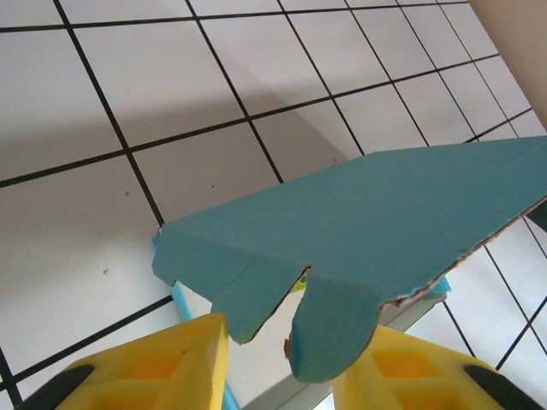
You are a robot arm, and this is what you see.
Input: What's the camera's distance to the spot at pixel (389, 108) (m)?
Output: 0.364
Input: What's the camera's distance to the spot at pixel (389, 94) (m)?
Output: 0.372
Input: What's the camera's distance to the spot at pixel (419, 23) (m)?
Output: 0.452
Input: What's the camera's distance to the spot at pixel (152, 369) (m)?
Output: 0.071
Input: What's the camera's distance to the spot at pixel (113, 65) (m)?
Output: 0.240
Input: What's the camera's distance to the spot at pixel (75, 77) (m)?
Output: 0.226
